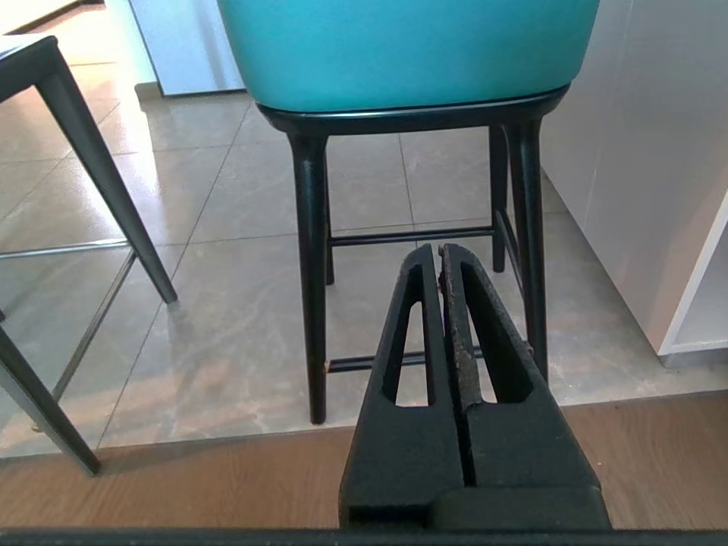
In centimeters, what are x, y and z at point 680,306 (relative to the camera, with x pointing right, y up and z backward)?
(47.0, -5.0, -67.8)

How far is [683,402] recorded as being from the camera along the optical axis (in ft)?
2.581

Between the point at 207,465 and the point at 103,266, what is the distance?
0.695m

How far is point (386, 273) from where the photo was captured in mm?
1143

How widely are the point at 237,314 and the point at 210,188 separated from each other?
0.605 meters

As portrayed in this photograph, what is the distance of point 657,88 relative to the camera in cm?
67.9

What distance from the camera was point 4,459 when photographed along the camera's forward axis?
0.871 meters

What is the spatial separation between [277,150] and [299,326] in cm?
86.9

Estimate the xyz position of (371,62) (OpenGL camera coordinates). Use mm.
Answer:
(8, 199, -459)

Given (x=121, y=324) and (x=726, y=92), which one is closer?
(x=726, y=92)

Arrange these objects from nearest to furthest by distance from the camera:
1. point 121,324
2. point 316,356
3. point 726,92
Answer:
point 726,92 < point 316,356 < point 121,324

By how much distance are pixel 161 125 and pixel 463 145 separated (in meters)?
1.196

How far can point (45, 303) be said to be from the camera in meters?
1.188

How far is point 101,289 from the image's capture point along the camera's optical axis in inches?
47.62

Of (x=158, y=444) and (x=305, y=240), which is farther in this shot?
(x=158, y=444)

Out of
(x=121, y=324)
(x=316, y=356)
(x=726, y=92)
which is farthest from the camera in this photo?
(x=121, y=324)

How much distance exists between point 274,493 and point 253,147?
1278 mm

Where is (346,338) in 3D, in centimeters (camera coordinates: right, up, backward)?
(-3.4, -13.5, -99.9)

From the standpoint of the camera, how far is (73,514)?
78.1cm

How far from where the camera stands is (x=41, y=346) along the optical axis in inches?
42.44

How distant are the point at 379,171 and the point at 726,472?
1168 mm

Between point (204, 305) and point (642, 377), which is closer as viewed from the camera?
point (642, 377)

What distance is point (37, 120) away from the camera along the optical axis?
6.996 feet
